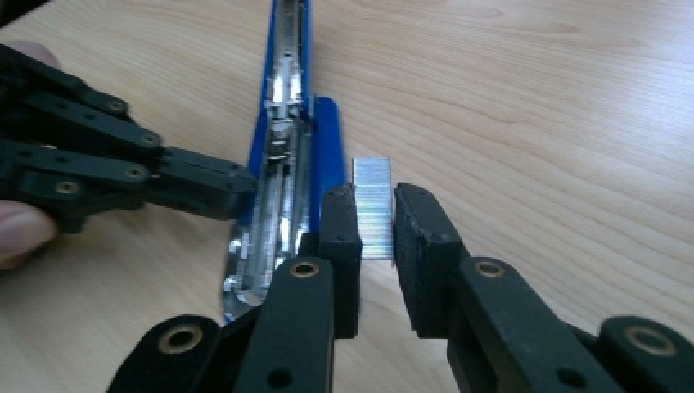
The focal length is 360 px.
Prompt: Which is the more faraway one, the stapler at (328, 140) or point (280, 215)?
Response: the stapler at (328, 140)

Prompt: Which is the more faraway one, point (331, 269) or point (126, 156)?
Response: point (126, 156)

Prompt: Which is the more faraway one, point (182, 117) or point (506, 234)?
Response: point (182, 117)

